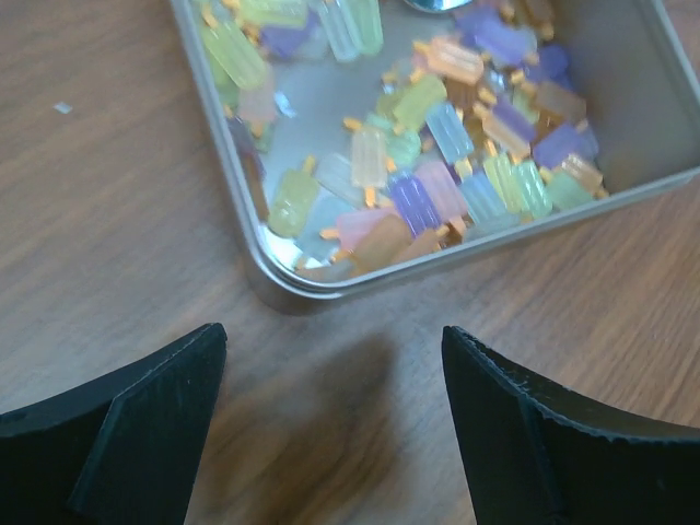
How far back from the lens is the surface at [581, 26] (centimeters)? 20.3 cm
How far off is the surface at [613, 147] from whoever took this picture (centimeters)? 20.6 cm
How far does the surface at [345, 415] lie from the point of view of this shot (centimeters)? 16.6 cm
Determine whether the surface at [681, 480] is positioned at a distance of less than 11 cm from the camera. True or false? true
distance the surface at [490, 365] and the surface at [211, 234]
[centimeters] 11.6 cm
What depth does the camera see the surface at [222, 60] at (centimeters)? 17.5 cm
